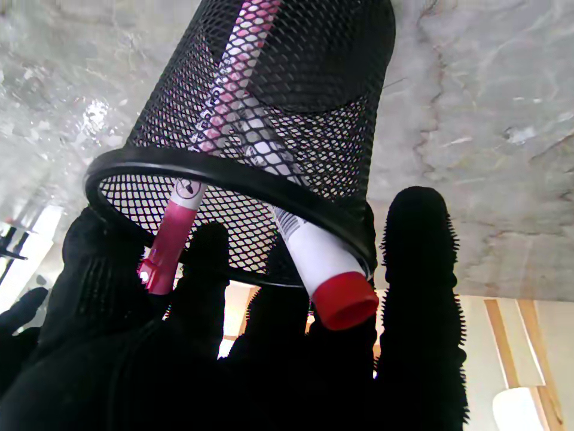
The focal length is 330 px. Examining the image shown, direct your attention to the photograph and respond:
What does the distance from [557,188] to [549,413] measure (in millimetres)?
228

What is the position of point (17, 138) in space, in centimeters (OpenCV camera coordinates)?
(-26.1, -7.5, 29.5)

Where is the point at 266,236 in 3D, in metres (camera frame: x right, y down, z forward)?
(-0.008, 0.008, 0.128)

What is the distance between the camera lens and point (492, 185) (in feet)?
0.671

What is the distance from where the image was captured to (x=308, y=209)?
6.9 cm

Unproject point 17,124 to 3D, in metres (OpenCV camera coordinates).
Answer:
(-0.237, -0.080, 0.268)

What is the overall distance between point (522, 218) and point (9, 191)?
0.635 meters

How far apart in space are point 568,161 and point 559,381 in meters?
0.245

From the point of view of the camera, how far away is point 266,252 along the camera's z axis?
128 mm

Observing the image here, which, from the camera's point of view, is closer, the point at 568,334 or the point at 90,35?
the point at 90,35

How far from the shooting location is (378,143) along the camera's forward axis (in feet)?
0.634

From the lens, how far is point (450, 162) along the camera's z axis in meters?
0.194

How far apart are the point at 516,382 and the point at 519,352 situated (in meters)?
0.030

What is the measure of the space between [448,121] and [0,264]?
1.432m

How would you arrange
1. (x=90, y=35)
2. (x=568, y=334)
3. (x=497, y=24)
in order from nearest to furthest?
1. (x=497, y=24)
2. (x=90, y=35)
3. (x=568, y=334)

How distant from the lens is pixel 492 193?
0.211 metres

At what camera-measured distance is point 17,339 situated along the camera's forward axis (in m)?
0.234

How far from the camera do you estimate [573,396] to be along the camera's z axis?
29.7 centimetres

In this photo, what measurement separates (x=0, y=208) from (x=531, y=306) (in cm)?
85.4

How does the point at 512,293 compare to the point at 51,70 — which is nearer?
the point at 51,70

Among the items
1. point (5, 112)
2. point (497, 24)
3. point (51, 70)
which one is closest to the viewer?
point (497, 24)

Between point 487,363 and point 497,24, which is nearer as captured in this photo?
point 497,24

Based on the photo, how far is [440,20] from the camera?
125 mm
